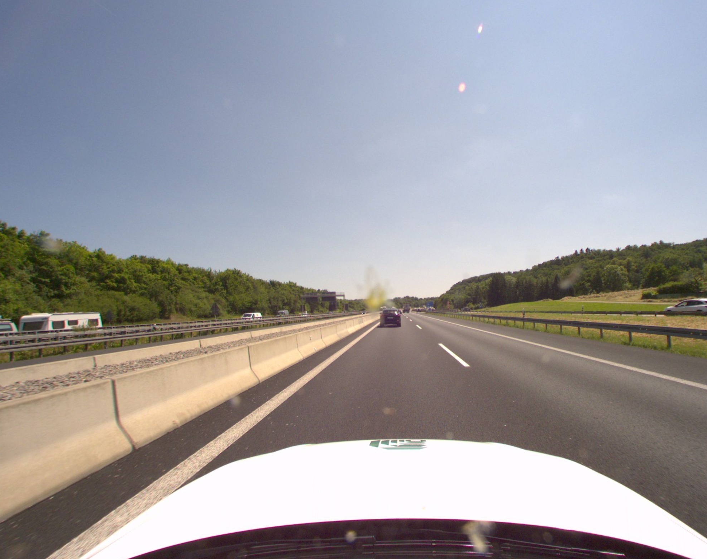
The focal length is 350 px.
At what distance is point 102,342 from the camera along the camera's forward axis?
947 inches

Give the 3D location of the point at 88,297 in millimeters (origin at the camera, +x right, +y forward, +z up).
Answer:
(-34325, 50173, -2555)

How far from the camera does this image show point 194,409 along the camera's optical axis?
519cm

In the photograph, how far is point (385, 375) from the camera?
7764 millimetres

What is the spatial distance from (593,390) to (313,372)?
19.5 feet

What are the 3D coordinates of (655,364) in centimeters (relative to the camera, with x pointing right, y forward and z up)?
(767, 784, -210)

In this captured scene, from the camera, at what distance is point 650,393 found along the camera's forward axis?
5.20 metres

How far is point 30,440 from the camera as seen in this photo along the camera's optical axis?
318cm

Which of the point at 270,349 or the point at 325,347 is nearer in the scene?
the point at 270,349

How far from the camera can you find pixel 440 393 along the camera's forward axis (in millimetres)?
5924

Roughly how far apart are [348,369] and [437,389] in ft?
10.2

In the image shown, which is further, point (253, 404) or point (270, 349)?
point (270, 349)

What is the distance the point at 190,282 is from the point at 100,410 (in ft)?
277

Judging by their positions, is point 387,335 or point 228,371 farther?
point 387,335

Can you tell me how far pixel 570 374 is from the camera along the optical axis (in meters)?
7.03

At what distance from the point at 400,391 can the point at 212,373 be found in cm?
326

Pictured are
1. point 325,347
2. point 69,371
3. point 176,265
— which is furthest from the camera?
point 176,265

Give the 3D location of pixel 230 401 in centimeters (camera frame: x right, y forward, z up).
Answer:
(-204, 605, -206)

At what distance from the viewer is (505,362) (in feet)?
29.8

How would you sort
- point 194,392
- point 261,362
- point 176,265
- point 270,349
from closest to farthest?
1. point 194,392
2. point 261,362
3. point 270,349
4. point 176,265

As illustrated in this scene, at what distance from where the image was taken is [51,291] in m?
46.3

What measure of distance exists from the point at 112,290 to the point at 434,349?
5871 cm

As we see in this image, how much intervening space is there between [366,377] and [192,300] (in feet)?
243
